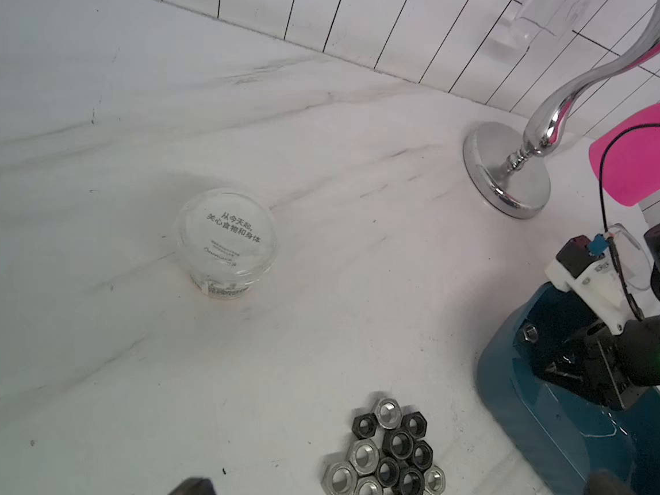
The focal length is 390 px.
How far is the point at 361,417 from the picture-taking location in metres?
0.317

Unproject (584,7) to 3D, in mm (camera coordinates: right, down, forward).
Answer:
(321, -284, 462)

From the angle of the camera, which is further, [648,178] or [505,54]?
[505,54]

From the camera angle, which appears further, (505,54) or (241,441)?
(505,54)

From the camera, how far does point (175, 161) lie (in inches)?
14.63

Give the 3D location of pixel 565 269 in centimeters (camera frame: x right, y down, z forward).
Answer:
(22.0, 1.9, 33.3)

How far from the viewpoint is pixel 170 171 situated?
14.40 inches

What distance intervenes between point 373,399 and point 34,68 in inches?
15.07

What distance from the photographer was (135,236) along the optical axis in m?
0.330

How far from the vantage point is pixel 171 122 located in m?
0.389

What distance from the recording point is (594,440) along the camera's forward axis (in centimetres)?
38.3

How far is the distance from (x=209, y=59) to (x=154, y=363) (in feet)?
0.982

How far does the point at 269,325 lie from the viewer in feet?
1.090

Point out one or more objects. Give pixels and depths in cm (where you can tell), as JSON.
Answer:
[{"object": "teal storage box", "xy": [515, 415], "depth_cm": 32.4}, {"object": "clear plastic cup", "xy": [226, 247]}]

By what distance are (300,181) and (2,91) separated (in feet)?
0.772

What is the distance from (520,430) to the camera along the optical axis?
33.3cm

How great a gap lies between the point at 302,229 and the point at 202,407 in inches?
6.70

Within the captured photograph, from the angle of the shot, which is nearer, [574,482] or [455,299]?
[574,482]
